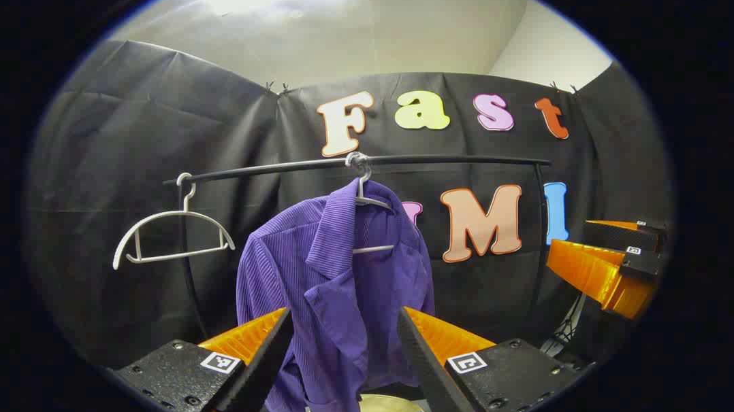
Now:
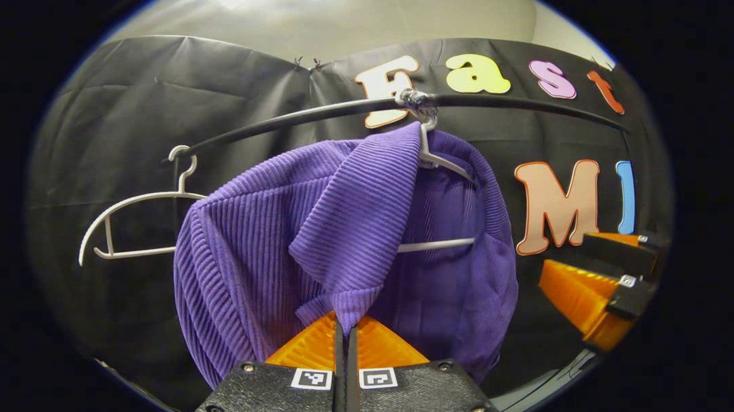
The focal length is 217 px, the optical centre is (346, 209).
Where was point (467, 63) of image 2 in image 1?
[416, 100]
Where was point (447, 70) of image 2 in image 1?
[397, 106]
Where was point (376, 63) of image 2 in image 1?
[337, 96]
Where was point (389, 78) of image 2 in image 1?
[347, 112]
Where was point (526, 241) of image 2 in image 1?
[451, 251]
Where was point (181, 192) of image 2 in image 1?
[185, 211]
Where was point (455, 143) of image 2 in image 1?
[380, 189]
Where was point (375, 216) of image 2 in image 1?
[330, 235]
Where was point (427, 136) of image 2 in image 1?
[362, 186]
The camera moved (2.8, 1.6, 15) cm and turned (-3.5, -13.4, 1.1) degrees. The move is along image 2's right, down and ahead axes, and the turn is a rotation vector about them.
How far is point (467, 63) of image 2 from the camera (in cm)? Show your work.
Match in image 1: (416, 100)
Lens distortion: too large to triangulate
Estimated depth ≈ 50.3 cm
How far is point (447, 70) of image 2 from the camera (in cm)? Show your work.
Match in image 1: (397, 106)
Lens distortion: too large to triangulate
Estimated depth ≈ 54.8 cm
